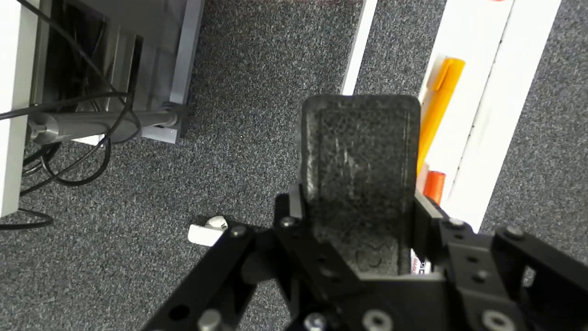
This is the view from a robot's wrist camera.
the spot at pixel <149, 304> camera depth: 115.6cm
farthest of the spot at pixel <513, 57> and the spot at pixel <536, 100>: The spot at pixel <536, 100>
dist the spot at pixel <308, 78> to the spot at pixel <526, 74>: 80.6cm
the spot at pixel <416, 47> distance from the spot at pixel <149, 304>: 131.5cm
